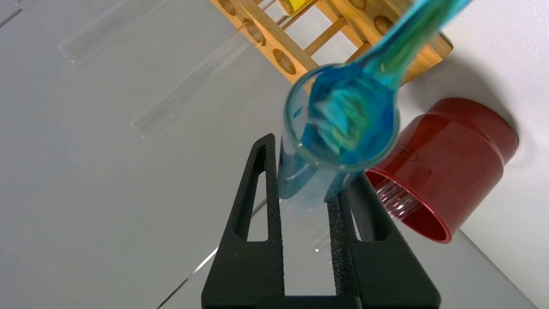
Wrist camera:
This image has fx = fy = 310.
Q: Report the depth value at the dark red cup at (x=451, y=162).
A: Around 21.6 centimeters
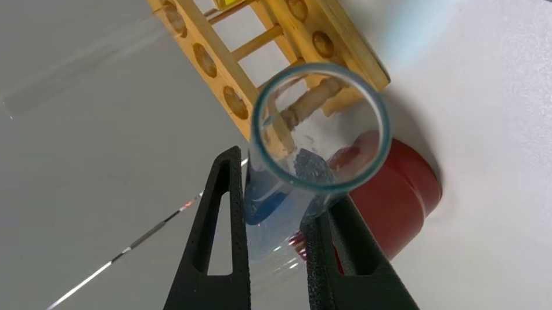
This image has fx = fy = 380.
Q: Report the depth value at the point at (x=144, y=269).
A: Around 38.2 centimeters
